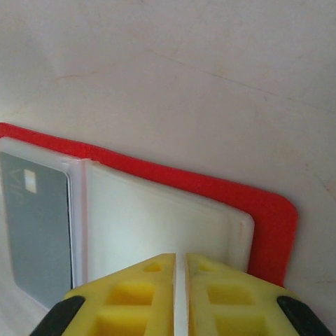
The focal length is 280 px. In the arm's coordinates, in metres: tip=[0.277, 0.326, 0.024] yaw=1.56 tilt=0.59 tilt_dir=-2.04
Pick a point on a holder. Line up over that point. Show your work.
Holder: pixel (269, 217)
Spot straight below the gripper: (194, 253)
Error right in the picture ≈ 0.027 m
Error up in the picture ≈ 0.020 m
Picture right, in the arm's axes = (cos(yaw), sin(yaw)) = (cos(1.56), sin(1.56)) = (0.011, 1.000)
Picture up, in the arm's axes = (-sin(yaw), cos(yaw)) = (-1.000, 0.011)
Move = error right * picture right + error up * picture up = 0.027 * (0.011, 1.000) + 0.020 * (-1.000, 0.011) = (-0.020, 0.027) m
Goal = tip + move = (0.277, 0.326) + (-0.020, 0.027) = (0.257, 0.353) m
Distance to move = sqrt((-0.020)^2 + 0.027^2) = 0.034 m
Already lined up (within 0.02 m)? 0.034 >= 0.02, so no
